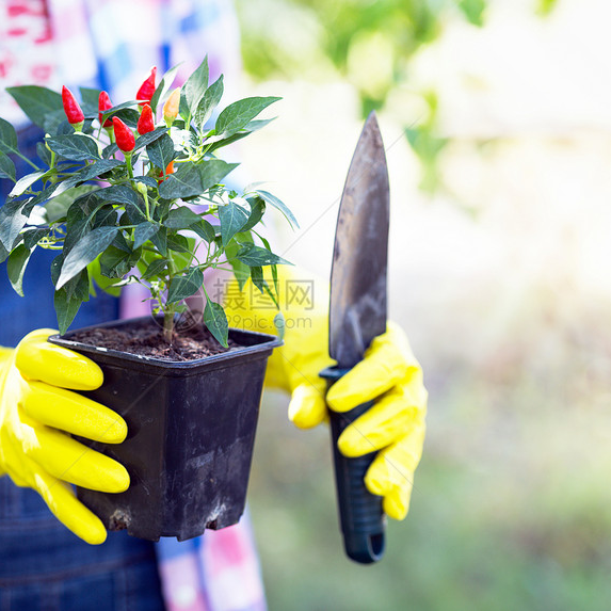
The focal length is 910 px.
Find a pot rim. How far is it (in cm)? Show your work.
Position in the image: (212, 360)
Edges: (48, 339), (283, 343)
Size in the image = sqrt((283 - 48)**2 + (343 - 339)**2) = 235 px
True size ~ 13.7 cm
Depth = focal length * true size / size in the image = 910 * 13.7 / 235 = 53.1 cm
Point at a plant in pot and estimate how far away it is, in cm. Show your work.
Position in the image: (154, 245)
Edges: (102, 92), (205, 527)
Size in the image = sqrt((205 - 102)**2 + (527 - 92)**2) = 447 px
True size ~ 25.9 cm
Depth = focal length * true size / size in the image = 910 * 25.9 / 447 = 52.7 cm
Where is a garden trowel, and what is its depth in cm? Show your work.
Position in the image: (359, 327)
Edges: (356, 561), (372, 113)
Size in the image = sqrt((372 - 356)**2 + (561 - 113)**2) = 448 px
True size ~ 30.4 cm
Depth = focal length * true size / size in the image = 910 * 30.4 / 448 = 61.8 cm
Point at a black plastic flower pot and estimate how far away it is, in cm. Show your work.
Position in the image: (178, 434)
Edges: (157, 539), (229, 330)
Size in the image = sqrt((229 - 157)**2 + (539 - 330)**2) = 221 px
True size ~ 13.2 cm
Depth = focal length * true size / size in the image = 910 * 13.2 / 221 = 54.4 cm
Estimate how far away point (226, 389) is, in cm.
54.2
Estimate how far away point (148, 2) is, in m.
0.841
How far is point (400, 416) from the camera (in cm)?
65.1
